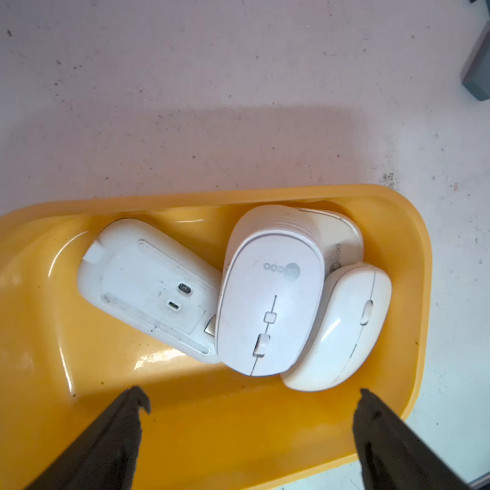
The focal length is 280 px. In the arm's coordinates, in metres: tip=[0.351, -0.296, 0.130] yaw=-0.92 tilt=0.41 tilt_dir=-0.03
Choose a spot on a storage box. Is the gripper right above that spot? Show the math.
Storage box: pixel (7, 333)
Where the gripper would land: (213, 318)
Gap right in the image ≈ -0.109 m
Gap up in the image ≈ 0.001 m
Image right, in the arm's axes = (cos(yaw), sin(yaw)) = (cos(-0.92), sin(-0.92)) = (0.606, -0.796)
Image up, in the arm's axes = (-sin(yaw), cos(yaw)) = (0.796, 0.606)
Move = gap right · image right + gap up · image up = -0.109 · (0.606, -0.796) + 0.001 · (0.796, 0.606) = (-0.065, 0.087) m
New position = tip + move = (0.351, -0.296) + (-0.065, 0.087) = (0.286, -0.209) m
Length of the move = √((-0.065)² + 0.087²) = 0.109 m
Lined up (within 0.02 m)? 0.109 ≥ 0.02, so no
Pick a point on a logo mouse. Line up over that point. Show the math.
Logo mouse: pixel (267, 297)
Where the gripper would land: (213, 318)
Gap right in the image ≈ 0.030 m
Gap up in the image ≈ 0.013 m
Image right, in the arm's axes = (cos(yaw), sin(yaw)) = (cos(-0.92), sin(-0.92)) = (0.606, -0.796)
Image up, in the arm's axes = (-sin(yaw), cos(yaw)) = (0.796, 0.606)
Move = gap right · image right + gap up · image up = 0.030 · (0.606, -0.796) + 0.013 · (0.796, 0.606) = (0.029, -0.016) m
New position = tip + move = (0.351, -0.296) + (0.029, -0.016) = (0.380, -0.312) m
Length of the move = √(0.029² + (-0.016)²) = 0.033 m
Already lined up (within 0.02 m)? 0.033 ≥ 0.02, so no
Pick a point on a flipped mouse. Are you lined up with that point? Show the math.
Flipped mouse: pixel (142, 285)
Where the gripper would land: (213, 318)
Gap right in the image ≈ -0.040 m
Gap up in the image ≈ 0.020 m
Image right, in the arm's axes = (cos(yaw), sin(yaw)) = (cos(-0.92), sin(-0.92)) = (0.606, -0.796)
Image up, in the arm's axes = (-sin(yaw), cos(yaw)) = (0.796, 0.606)
Move = gap right · image right + gap up · image up = -0.040 · (0.606, -0.796) + 0.020 · (0.796, 0.606) = (-0.008, 0.044) m
New position = tip + move = (0.351, -0.296) + (-0.008, 0.044) = (0.343, -0.252) m
Length of the move = √((-0.008)² + 0.044²) = 0.045 m
Lined up (within 0.02 m)? 0.045 ≥ 0.02, so no
